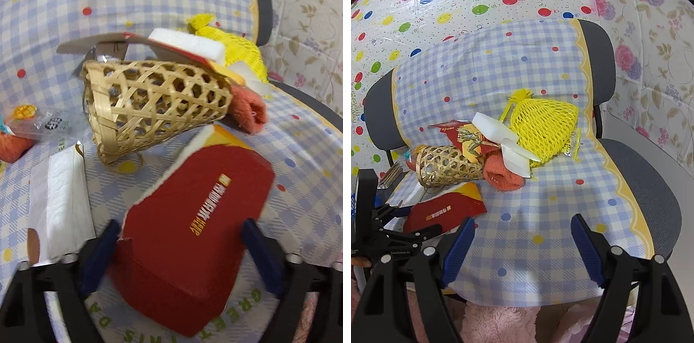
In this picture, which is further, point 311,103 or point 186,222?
point 311,103

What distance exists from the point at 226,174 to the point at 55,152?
0.653 ft

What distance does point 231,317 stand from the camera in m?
0.074

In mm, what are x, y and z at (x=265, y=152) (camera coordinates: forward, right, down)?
(174, 101, -21)

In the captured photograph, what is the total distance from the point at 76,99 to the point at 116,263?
0.248m

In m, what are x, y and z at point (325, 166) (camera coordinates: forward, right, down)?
(0.166, 0.197, -0.007)

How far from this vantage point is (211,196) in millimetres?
123

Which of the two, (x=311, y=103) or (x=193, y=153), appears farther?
(x=311, y=103)

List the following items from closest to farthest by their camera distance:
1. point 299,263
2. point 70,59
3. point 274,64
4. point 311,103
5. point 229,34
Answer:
point 299,263, point 70,59, point 229,34, point 311,103, point 274,64

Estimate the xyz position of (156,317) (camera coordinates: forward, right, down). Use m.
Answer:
(0.075, -0.010, 0.080)

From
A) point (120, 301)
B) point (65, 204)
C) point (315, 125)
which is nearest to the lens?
point (120, 301)

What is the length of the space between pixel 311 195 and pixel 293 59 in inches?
23.10

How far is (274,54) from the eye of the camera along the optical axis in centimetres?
47.2

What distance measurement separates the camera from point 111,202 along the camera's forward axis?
0.133 m

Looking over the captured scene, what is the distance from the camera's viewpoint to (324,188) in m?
0.144

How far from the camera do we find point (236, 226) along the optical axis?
110mm

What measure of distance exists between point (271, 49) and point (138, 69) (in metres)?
0.645

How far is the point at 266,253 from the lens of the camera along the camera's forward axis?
70 millimetres

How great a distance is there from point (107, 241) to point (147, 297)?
39 millimetres

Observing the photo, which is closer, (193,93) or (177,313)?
(177,313)

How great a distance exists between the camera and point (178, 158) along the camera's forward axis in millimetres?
152

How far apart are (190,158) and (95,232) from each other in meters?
0.095

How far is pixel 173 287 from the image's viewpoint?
0.084 metres
